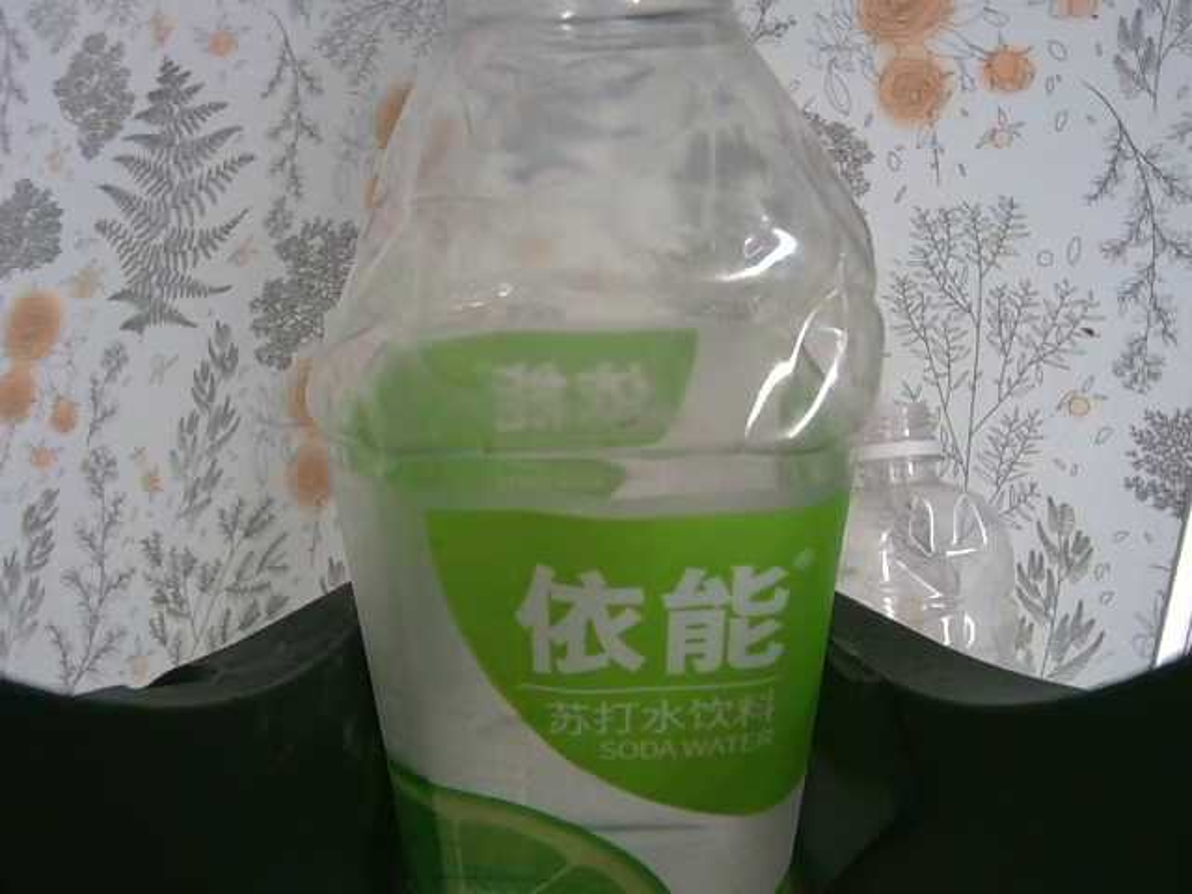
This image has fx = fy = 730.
the green label at (656, 643) grip opening ... 1.4 inches
the bottle at (652, 516) to the green label at (656, 643) dist ... 0.5 inches
